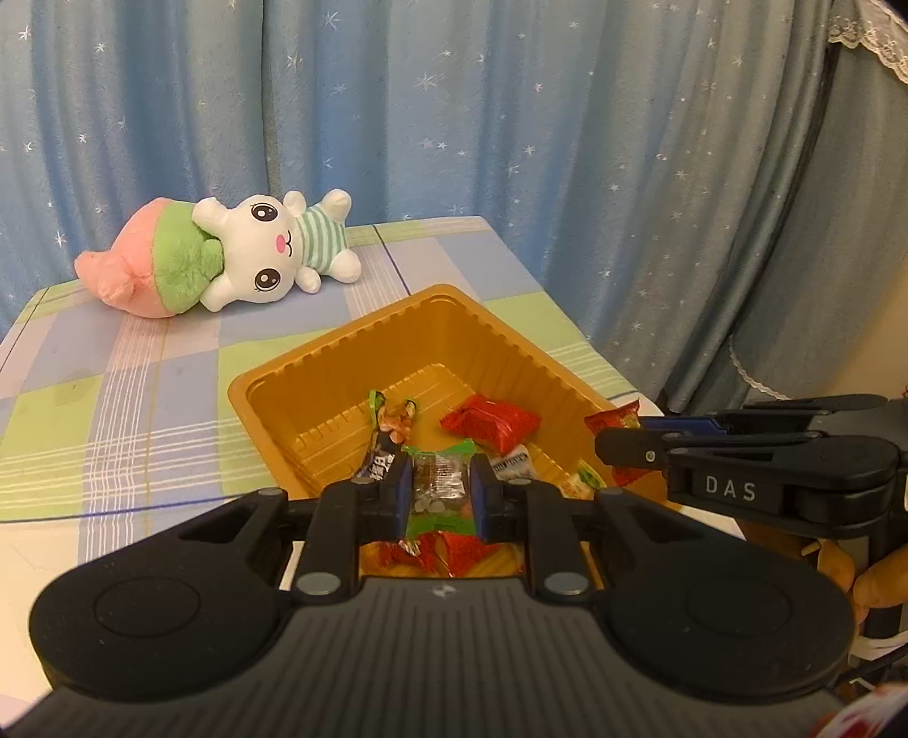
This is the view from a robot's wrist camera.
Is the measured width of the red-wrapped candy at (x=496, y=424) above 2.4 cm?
Yes

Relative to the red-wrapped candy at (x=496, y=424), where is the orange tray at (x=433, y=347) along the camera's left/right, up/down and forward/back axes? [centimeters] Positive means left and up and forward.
[+4.8, +5.9, +8.2]

